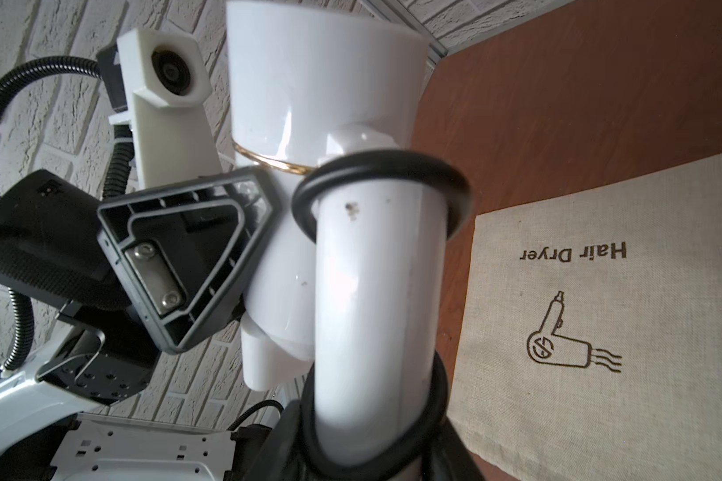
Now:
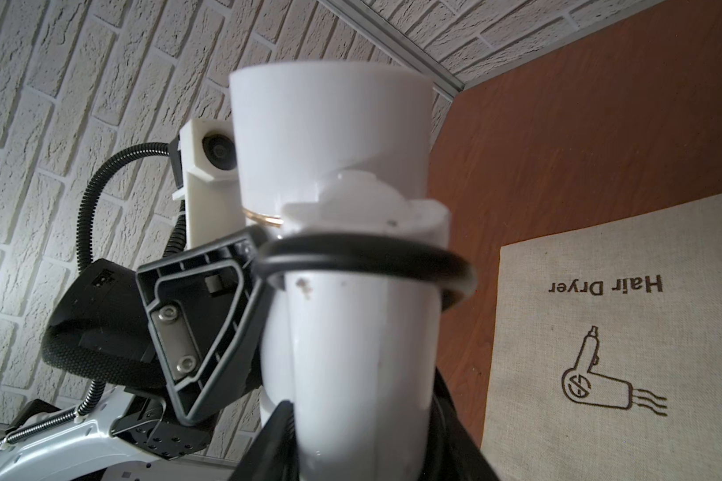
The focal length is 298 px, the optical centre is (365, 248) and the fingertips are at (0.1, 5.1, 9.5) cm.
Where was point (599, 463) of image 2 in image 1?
[556, 417]
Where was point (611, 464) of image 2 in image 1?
[567, 417]
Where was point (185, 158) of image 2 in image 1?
[127, 75]
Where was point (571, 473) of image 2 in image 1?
[531, 426]
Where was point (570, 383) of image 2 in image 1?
[535, 345]
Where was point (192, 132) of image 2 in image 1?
[139, 44]
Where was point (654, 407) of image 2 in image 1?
[610, 364]
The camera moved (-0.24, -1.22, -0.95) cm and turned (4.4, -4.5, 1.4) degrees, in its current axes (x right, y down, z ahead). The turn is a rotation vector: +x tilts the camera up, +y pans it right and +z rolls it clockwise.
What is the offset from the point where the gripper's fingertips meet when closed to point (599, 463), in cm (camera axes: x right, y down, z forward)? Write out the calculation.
Same point in image 1: (556, 417)
Lens distortion: small
With the camera's turn undone = (556, 417) rotated by (-4.4, 4.5, -1.4) degrees = (607, 454)
Parallax in y = 454 - 463 = -9 px, too small to triangulate
Estimated depth: about 22.9 cm
Right of the camera: about 18.1 cm
Down from the camera: about 15.5 cm
From the fingertips = (right, down, depth) - fingertips = (18.1, 15.5, 22.9) - (0.1, 5.1, 9.5) = (18.0, 10.4, 13.4) cm
Would closing now pinch that exact spot? no
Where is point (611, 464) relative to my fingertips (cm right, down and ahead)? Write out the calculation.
Same point in image 1: (567, 417)
Lens distortion: small
With the camera's turn undone = (567, 417) rotated by (-4.4, 4.5, -1.4) degrees = (620, 455)
Parallax in x = 620 - 611 = 9 px, too small to triangulate
Estimated depth: about 22.2 cm
Right of the camera: about 18.4 cm
Down from the camera: about 15.1 cm
From the fingertips = (right, down, depth) - fingertips = (18.4, 15.1, 22.2) - (0.1, 5.1, 9.5) = (18.3, 10.0, 12.7) cm
Would closing now pinch that exact spot? no
